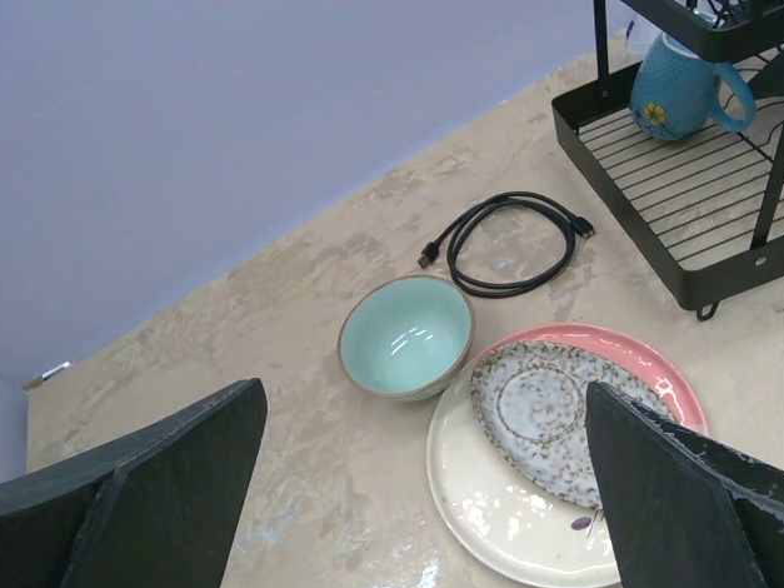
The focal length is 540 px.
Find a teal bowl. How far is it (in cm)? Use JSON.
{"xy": [410, 322], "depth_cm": 48.7}
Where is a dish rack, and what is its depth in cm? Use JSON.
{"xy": [742, 205], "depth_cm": 49.3}
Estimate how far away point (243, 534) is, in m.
0.45
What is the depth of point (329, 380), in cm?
52.0
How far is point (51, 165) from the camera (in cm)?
53.7
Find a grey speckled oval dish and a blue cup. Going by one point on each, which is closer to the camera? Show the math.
Grey speckled oval dish: pixel (533, 375), depth ≈ 44.5 cm
Blue cup: pixel (675, 81), depth ≈ 51.0 cm
Comparison: 44.5 < 51.0
Closer to the camera: grey speckled oval dish
